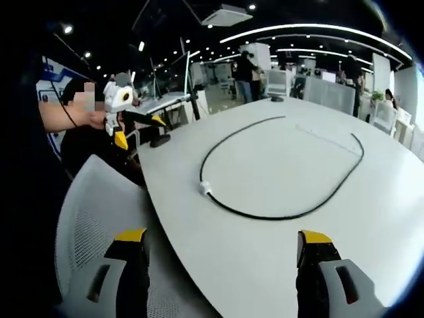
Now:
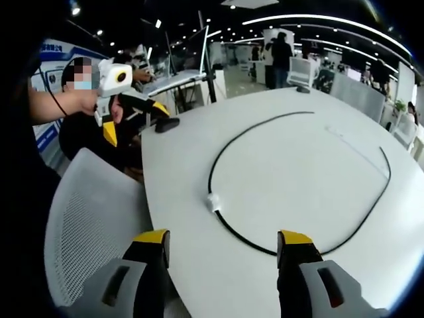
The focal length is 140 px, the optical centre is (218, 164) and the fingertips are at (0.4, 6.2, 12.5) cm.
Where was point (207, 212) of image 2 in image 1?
[201, 195]
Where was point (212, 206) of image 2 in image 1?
[204, 190]
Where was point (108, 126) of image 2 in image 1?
[120, 134]
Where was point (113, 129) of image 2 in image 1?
[124, 137]
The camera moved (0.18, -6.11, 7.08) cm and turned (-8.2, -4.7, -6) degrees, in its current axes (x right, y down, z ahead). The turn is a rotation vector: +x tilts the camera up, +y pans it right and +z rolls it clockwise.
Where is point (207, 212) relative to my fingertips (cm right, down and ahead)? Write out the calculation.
Match in image 1: (201, 195)
Lens distortion: small
Corrected for the turn = (201, 195) rotated by (8.2, 4.7, 6) degrees = (211, 173)
Disparity in y = 173 - 212 = -39 px
Pixels from centre = 173 - 164 = 9 px
Depth = (focal length × move down - pixels from centre × move ahead) / disparity = (140 × (-6.11) - 9 × 7.08) / (-39) = (-855.4 - 63.72) / (-39) = -919.12 / (-39) = 23.6 cm
Right of the camera ≈ -1.9 cm
Down from the camera ≈ 8.5 cm
From the fingertips = (right, down, depth) - fingertips = (-1.9, 8.5, 23.6) - (0.4, 6.2, 12.5) = (-2.3, 2.3, 11.1) cm
Would the fingertips close on that exact spot? no
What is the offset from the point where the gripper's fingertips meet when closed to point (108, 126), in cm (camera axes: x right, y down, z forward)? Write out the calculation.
Match in image 1: (120, 134)
Lens distortion: too large to triangulate
Estimated depth ≈ 18.7 cm
Right of the camera ≈ -19.5 cm
Down from the camera ≈ -6.8 cm
From the fingertips = (right, down, depth) - fingertips = (-19.5, -6.8, 18.7) - (0.4, 6.2, 12.5) = (-19.9, -13.0, 6.2) cm
Would the fingertips close on that exact spot? no
